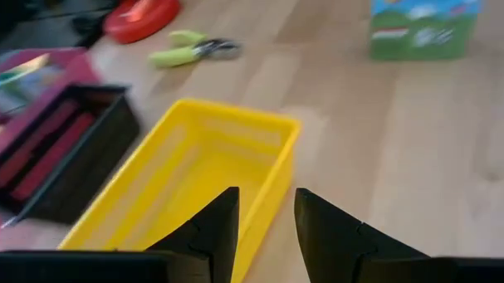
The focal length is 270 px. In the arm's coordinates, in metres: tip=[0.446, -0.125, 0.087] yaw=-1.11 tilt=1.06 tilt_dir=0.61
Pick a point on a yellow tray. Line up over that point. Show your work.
Yellow tray: pixel (197, 166)
Spot straight below the gripper: (292, 267)
Offset right in the image ≈ -0.076 m
Offset up in the image ≈ 0.096 m
Image right, in the arm's axes = (cos(yaw), sin(yaw)) = (cos(-1.11), sin(-1.11)) = (0.445, -0.896)
Image up, in the arm's axes = (-sin(yaw), cos(yaw)) = (0.896, 0.445)
Move = offset right × image right + offset up × image up = -0.076 × (0.445, -0.896) + 0.096 × (0.896, 0.445) = (0.052, 0.111) m
New position = tip + move = (0.446, -0.125) + (0.052, 0.111) = (0.498, -0.014) m
Distance to move = √(0.052² + 0.111²) = 0.123 m
Lined up before moving (within 0.02 m)? 0.123 ≥ 0.02, so no
